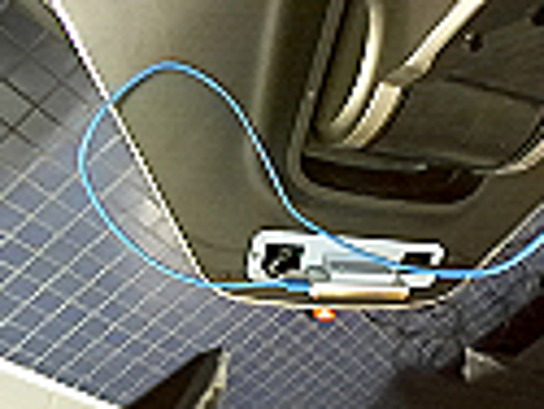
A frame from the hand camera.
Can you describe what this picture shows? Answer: A blue cable loops over a dark panel with a pale metallic fitting along its edge, above a bluish tiled surface with light grid lines.
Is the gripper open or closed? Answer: It's not clear from this view
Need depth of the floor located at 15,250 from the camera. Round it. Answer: 27 inches.
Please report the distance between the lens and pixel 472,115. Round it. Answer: 10 inches.
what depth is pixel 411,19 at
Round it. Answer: 9 inches.
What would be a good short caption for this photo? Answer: Looped blue cable by a dark panel
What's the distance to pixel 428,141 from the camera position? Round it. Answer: 11 inches.
